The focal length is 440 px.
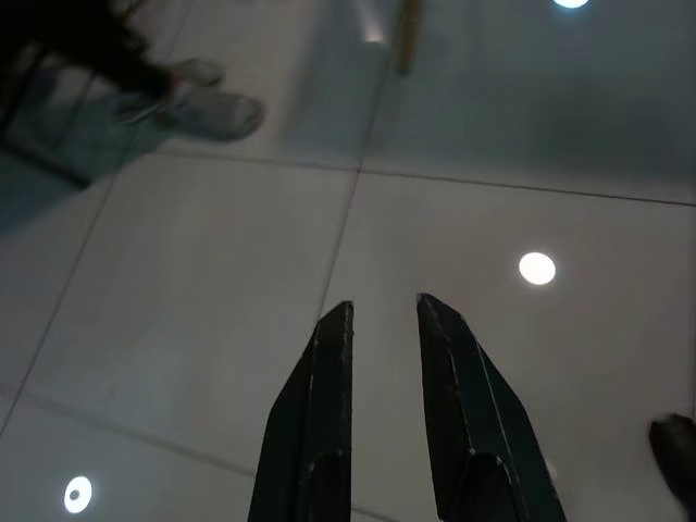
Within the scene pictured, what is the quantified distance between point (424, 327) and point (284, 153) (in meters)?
0.845

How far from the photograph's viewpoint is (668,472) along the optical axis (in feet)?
1.867

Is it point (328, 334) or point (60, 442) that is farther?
point (60, 442)

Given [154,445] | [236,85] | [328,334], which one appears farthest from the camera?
[236,85]

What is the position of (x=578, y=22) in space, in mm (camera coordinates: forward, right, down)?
(865, 431, -453)

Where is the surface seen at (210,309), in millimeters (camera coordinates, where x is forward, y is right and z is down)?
(833, -273, 101)

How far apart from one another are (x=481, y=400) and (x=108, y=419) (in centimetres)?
93.3

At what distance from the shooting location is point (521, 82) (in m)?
0.856

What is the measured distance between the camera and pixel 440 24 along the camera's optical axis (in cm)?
92.9

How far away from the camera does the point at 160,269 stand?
2.890 ft

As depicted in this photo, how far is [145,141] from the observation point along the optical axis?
1.006 meters

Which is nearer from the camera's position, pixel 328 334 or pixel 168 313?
pixel 328 334

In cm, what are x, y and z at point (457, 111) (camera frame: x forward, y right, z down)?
(85.8, 19.5, -27.7)

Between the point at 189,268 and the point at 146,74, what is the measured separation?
389 mm

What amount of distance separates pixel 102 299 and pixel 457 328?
3.165 ft

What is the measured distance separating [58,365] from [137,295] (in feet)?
0.702

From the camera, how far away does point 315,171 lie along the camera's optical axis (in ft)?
2.865

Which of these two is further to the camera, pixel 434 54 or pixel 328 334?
pixel 434 54

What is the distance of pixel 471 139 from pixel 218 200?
1.676 ft

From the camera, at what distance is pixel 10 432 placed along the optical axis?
2.819ft

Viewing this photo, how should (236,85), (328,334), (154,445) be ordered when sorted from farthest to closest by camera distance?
(236,85)
(154,445)
(328,334)

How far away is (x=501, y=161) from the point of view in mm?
821

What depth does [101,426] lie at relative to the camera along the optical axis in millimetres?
818
